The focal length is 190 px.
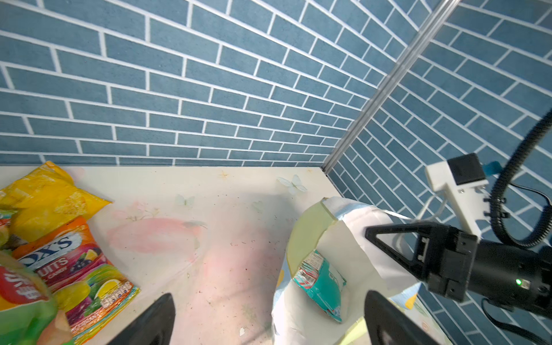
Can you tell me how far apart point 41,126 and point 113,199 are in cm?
16.7

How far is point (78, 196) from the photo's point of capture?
0.342 m

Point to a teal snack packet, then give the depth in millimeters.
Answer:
[324,280], 398 millimeters

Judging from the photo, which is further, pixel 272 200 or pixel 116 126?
pixel 272 200

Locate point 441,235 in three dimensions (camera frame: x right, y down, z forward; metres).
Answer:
(0.200, 0.050, 0.223)

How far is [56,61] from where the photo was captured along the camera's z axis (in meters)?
0.307

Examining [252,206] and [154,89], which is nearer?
[154,89]

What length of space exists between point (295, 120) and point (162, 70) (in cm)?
38.4

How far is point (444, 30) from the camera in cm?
56.8

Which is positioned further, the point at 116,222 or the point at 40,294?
the point at 116,222

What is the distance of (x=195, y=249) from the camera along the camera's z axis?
406 mm

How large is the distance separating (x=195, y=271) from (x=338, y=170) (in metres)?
0.713

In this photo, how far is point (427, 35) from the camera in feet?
1.907

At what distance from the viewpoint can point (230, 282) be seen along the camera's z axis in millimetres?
394

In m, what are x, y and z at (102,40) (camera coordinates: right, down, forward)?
(-0.268, -0.225, 0.313)

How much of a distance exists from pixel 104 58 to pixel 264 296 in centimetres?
50.2

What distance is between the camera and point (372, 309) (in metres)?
0.084

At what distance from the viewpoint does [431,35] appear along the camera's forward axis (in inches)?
22.95
